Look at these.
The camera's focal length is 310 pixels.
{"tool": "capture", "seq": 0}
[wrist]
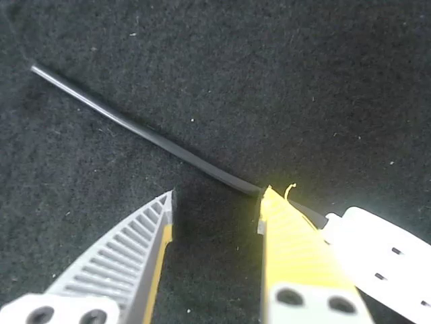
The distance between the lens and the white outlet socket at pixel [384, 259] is 4.7 inches.
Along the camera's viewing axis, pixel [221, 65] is 4.9 inches out.
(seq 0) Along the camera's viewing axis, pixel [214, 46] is 4.9 inches out.
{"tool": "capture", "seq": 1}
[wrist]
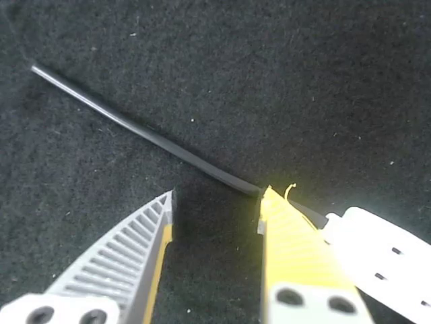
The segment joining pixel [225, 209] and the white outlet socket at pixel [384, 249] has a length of 2.5 inches.
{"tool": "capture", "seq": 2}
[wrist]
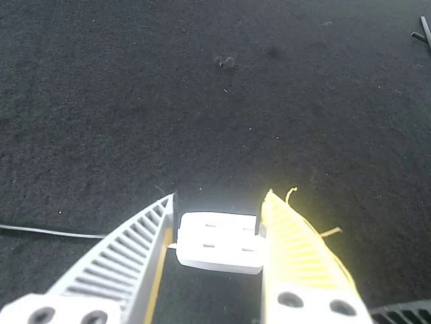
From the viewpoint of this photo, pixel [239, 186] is 8.6 inches away.
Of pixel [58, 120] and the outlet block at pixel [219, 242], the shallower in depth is the outlet block at pixel [219, 242].
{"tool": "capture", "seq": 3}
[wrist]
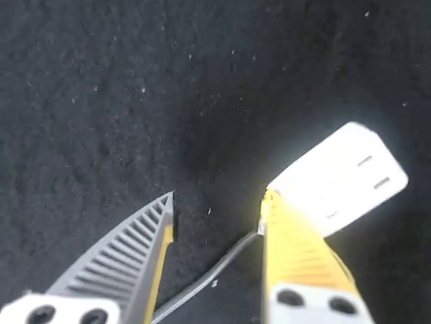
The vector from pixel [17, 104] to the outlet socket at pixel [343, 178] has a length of 5.7 inches.
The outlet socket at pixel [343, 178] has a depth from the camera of 5.3 inches.
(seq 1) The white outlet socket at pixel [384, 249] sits 4.6 inches from the camera.
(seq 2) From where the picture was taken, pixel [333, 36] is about 13.0 inches away.
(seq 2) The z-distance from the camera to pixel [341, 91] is 11.1 inches.
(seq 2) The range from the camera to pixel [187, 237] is 6.9 inches.
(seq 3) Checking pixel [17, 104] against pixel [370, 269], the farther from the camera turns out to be pixel [370, 269].
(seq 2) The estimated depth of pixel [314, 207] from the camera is 8.4 inches.
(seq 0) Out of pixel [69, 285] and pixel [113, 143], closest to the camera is pixel [69, 285].
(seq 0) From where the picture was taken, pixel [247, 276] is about 5.2 inches away.
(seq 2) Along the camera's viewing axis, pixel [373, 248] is 7.8 inches out.
